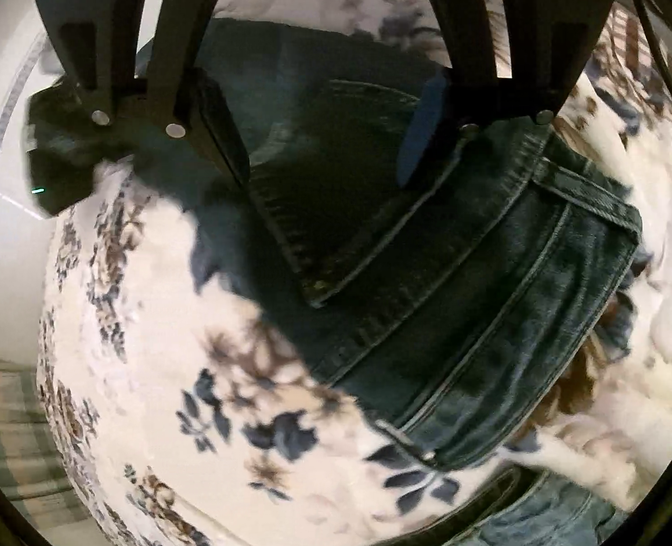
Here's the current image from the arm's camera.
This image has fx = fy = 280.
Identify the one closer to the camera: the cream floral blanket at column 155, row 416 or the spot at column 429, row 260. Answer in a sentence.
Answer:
The spot at column 429, row 260 is in front.
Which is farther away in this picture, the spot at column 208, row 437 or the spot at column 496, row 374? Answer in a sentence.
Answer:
I'd go with the spot at column 208, row 437.
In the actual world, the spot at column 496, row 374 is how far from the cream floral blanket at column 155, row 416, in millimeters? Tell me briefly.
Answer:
Just about 299 millimeters.
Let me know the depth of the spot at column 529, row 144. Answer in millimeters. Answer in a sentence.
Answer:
Its depth is about 87 millimeters.
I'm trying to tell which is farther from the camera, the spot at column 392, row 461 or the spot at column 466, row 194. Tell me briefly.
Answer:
The spot at column 392, row 461.
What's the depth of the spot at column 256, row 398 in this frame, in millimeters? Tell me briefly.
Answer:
About 163 millimeters.
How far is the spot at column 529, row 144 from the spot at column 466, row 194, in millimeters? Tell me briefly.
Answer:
Just about 40 millimeters.
